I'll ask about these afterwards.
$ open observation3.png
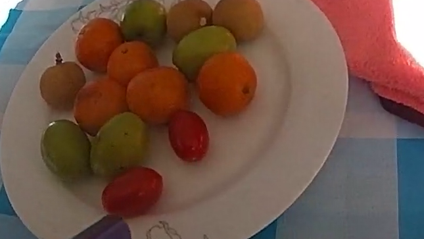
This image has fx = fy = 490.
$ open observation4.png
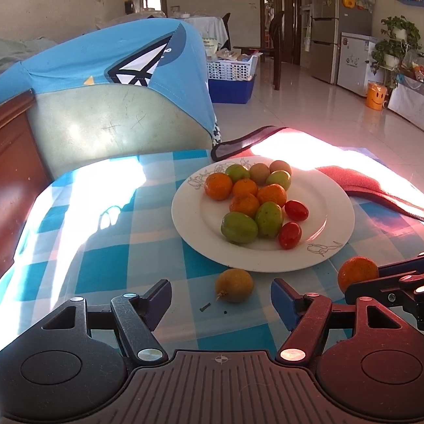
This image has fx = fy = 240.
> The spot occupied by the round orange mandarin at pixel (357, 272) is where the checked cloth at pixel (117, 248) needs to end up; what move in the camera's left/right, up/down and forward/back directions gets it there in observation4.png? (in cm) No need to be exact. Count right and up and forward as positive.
(20, -1, -9)
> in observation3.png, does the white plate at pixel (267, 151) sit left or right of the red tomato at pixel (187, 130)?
right
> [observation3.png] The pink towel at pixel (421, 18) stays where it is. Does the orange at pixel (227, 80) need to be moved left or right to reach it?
right
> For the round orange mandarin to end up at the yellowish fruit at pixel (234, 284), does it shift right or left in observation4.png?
left
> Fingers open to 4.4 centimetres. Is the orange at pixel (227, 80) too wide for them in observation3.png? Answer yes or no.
no
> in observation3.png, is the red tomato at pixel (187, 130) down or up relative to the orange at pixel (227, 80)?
down
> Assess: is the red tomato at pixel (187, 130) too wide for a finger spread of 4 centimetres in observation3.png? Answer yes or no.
no
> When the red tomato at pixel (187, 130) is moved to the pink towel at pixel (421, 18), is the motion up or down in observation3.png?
up
